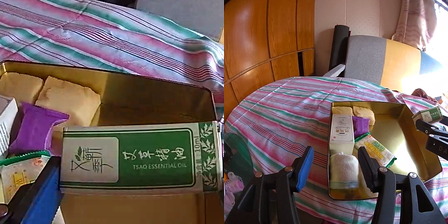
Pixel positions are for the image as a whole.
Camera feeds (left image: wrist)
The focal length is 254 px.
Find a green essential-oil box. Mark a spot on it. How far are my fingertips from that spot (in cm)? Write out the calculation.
Where the fingertips would meet: pixel (142, 161), depth: about 12.9 cm
Green essential-oil box: pixel (141, 158), depth: about 10.5 cm
Ahead = object depth - fingertip depth = 10.5 - 12.9 = -2.4 cm
Right of the fingertips: about -0.1 cm
Down from the fingertips: about -0.8 cm
Straight-line distance = sqrt(ahead^2 + right^2 + down^2) = sqrt((-2.4)^2 + (-0.1)^2 + (-0.8)^2) = 2.5 cm
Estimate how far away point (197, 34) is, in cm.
49.3
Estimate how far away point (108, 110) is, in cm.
32.6
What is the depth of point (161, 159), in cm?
10.4
